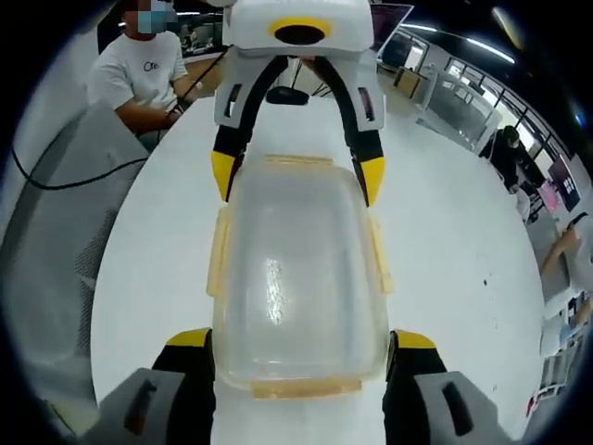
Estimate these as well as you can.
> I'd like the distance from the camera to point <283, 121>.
32.9 cm
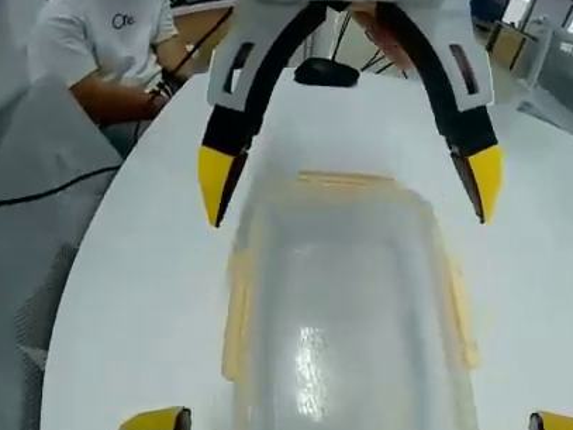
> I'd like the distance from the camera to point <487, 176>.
13.7 cm
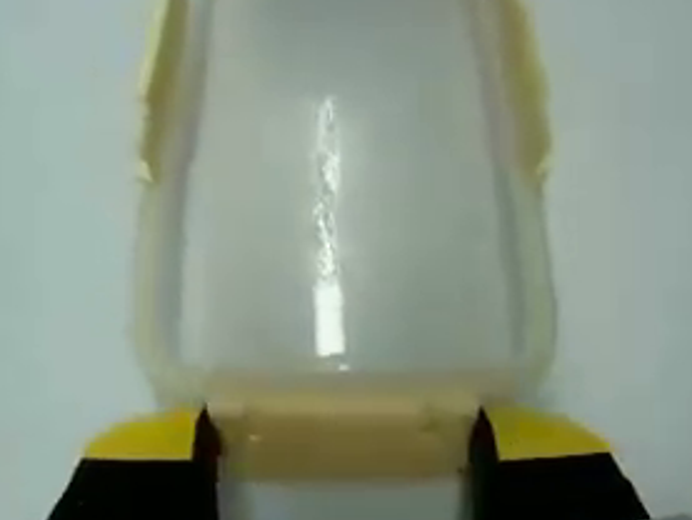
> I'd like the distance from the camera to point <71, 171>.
15.4 cm
